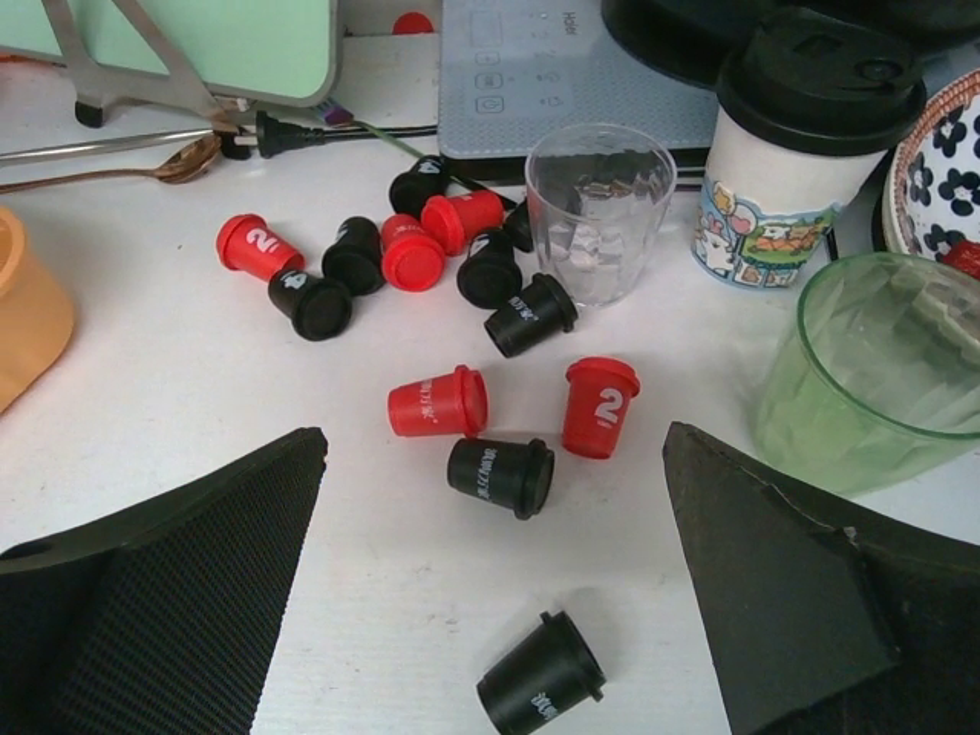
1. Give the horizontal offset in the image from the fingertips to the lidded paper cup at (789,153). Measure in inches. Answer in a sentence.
My estimate is 5.4 inches right.
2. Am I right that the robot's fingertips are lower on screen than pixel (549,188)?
Yes.
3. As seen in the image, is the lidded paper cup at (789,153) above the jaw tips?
Yes.
